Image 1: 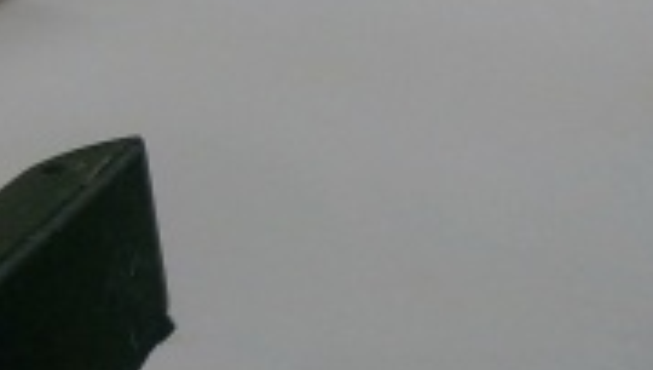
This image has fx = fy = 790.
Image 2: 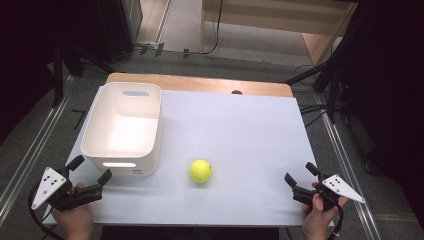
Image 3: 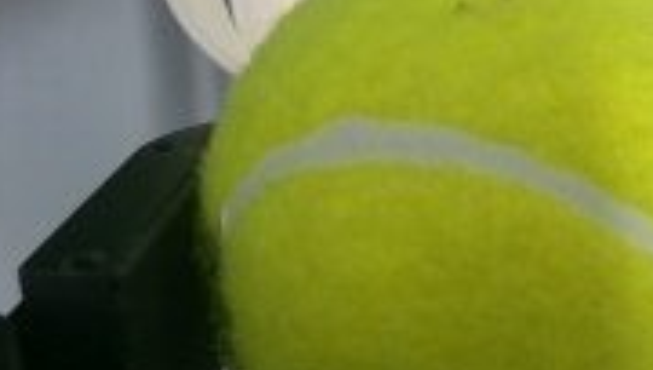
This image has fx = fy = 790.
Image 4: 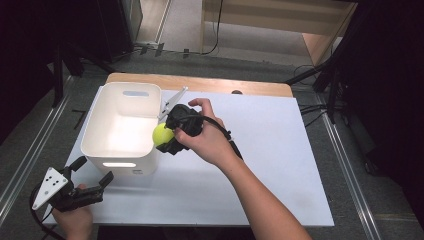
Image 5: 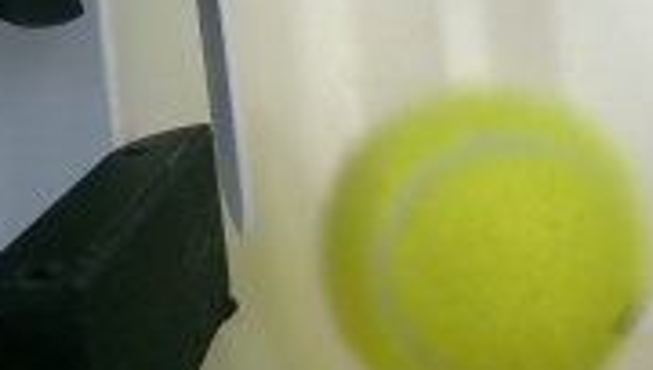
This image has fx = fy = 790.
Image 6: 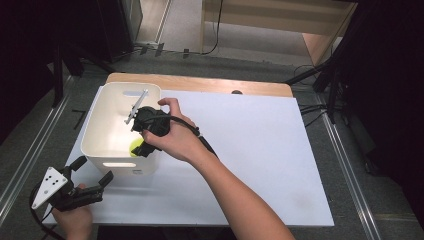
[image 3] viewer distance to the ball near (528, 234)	0.058 m
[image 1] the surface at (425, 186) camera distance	0.253 m
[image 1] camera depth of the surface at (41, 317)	0.077 m
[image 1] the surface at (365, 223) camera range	0.243 m
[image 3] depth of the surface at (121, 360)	0.074 m
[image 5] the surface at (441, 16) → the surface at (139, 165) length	0.185 m
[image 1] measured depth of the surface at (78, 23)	0.457 m
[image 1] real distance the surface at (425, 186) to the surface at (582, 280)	0.068 m
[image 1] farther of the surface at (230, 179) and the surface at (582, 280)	the surface at (230, 179)
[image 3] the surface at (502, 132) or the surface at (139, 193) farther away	the surface at (139, 193)
